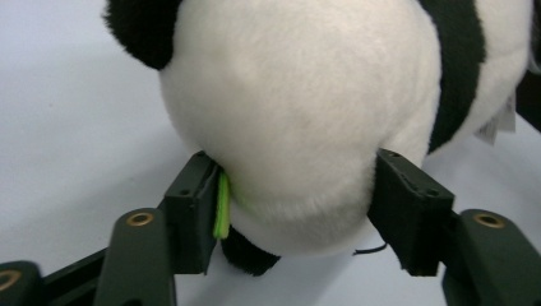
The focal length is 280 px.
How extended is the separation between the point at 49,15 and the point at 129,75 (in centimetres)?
6.3

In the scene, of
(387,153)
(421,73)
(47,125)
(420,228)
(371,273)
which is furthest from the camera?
(371,273)

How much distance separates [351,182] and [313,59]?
0.136 feet

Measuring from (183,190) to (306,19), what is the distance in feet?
0.21

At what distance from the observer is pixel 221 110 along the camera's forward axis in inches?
3.70

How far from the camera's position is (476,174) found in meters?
0.30

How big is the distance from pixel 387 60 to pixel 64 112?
16.1cm

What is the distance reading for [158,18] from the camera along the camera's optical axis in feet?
0.30

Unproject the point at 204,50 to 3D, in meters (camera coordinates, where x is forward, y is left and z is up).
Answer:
(0.089, 0.021, 0.033)

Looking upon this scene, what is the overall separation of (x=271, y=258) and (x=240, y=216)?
0.04 meters

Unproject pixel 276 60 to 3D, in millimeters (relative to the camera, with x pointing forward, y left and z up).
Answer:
(88, -2, 29)

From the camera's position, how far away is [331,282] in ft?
0.53

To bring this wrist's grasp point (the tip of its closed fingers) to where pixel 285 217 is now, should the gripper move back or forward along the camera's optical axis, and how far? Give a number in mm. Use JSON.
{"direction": "back", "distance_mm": 24}

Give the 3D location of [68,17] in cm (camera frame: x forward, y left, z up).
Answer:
(18.1, 13.3, 9.0)

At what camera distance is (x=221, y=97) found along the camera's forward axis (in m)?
0.09

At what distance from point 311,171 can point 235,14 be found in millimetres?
54

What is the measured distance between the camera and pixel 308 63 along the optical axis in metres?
0.09

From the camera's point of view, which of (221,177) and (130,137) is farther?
(130,137)

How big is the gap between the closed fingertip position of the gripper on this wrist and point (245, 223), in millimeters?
30

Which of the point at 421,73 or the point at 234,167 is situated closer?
the point at 234,167

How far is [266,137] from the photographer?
0.09 m

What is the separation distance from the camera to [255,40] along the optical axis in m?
0.09

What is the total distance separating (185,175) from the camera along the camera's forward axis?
80 millimetres

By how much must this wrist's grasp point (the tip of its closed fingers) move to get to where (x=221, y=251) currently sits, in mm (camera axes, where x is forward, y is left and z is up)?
(32, 35, -44)

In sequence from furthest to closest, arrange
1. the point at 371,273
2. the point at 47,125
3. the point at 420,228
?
the point at 371,273, the point at 47,125, the point at 420,228

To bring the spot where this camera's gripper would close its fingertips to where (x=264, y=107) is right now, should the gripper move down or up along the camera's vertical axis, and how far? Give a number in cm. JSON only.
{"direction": "up", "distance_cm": 2.2}
